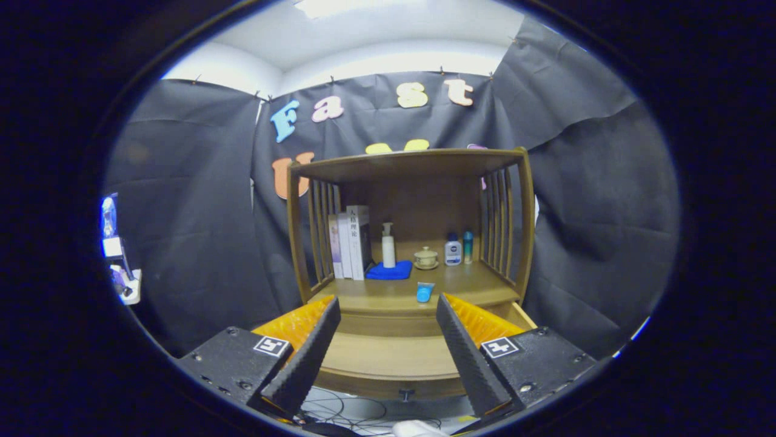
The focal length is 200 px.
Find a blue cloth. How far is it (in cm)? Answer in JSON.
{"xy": [381, 274], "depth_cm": 60.5}
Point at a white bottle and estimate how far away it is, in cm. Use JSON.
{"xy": [389, 250], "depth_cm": 67.7}
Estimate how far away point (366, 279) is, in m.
0.60
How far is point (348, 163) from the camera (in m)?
0.40
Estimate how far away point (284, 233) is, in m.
1.03
